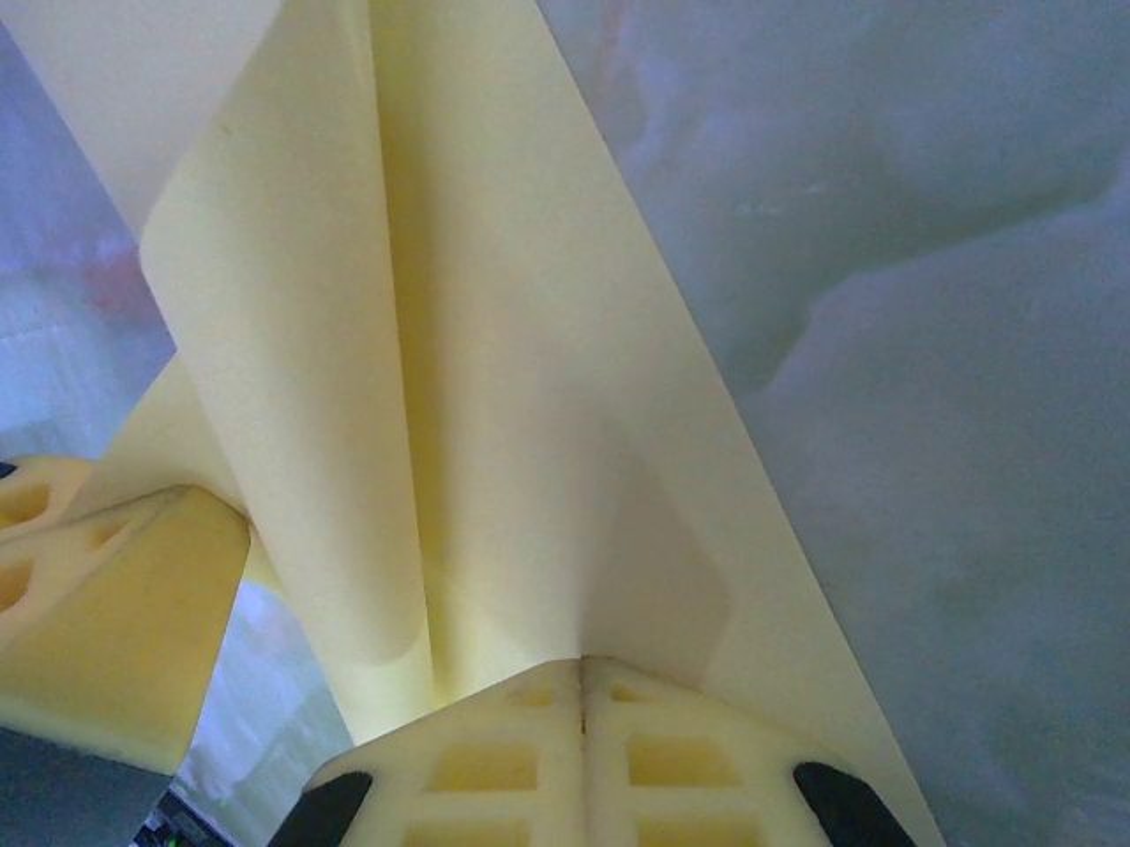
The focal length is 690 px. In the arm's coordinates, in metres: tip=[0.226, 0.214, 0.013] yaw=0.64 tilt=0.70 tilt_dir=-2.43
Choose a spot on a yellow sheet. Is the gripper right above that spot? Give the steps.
Yellow sheet: pixel (587, 484)
Spot straight below the gripper: (592, 684)
Gap right in the image ≈ 0.001 m
Gap up in the image ≈ 0.034 m
Image right, in the arm's axes = (cos(yaw), sin(yaw)) = (cos(0.64), sin(0.64)) = (0.802, 0.597)
Image up, in the arm's axes = (-sin(yaw), cos(yaw)) = (-0.597, 0.802)
Move = gap right × image right + gap up × image up = 0.001 × (0.802, 0.597) + 0.034 × (-0.597, 0.802) = (-0.019, 0.028) m
New position = tip + move = (0.226, 0.214) + (-0.019, 0.028) = (0.207, 0.242) m
Length of the move = √((-0.019)² + 0.028²) = 0.034 m
Lined up (within 0.02 m)? 0.034 ≥ 0.02, so no
